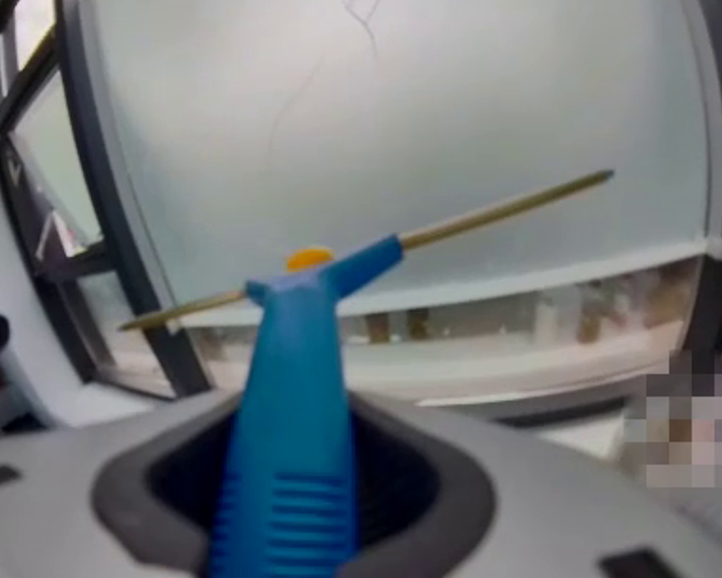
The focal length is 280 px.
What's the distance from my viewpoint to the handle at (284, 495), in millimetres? 72 millimetres
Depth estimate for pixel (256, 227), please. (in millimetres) 674 millimetres
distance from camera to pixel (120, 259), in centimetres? 65.6 centimetres
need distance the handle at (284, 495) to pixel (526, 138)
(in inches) 26.4 inches
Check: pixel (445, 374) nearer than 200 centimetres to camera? yep
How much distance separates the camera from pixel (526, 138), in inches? 20.1 inches
